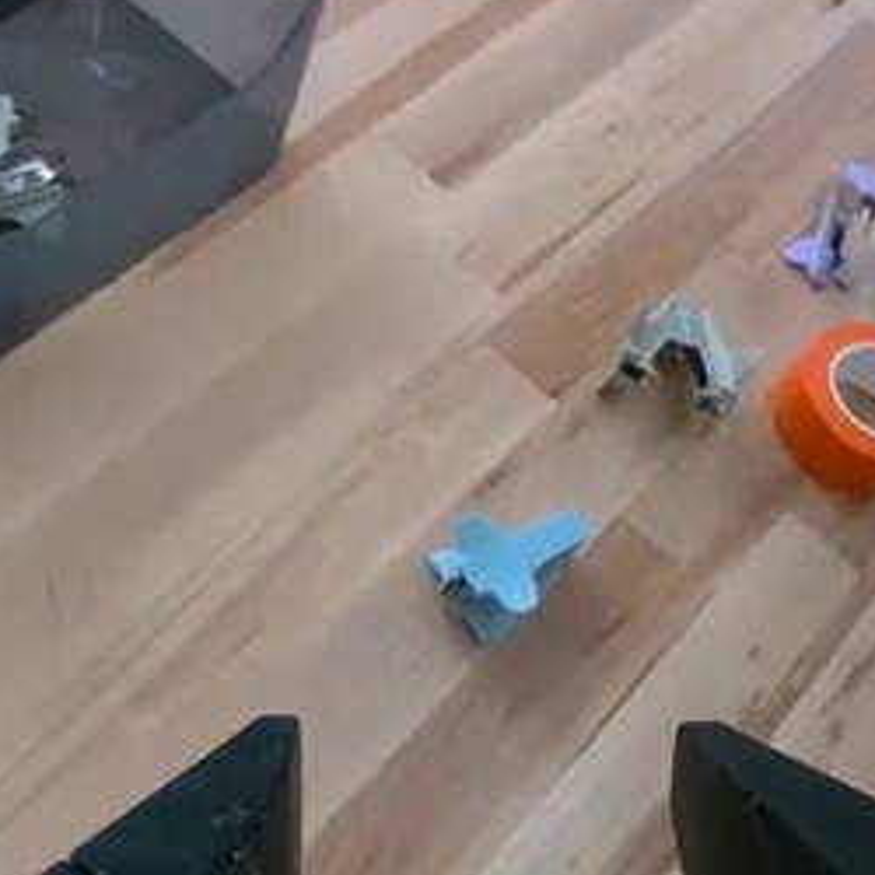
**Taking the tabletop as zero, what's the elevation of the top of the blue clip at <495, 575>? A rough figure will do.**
0.03 m

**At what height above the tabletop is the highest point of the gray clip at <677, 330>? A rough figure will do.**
0.02 m

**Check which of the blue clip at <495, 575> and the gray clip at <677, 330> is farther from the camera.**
the gray clip

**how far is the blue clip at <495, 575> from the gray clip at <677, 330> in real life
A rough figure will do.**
0.13 m

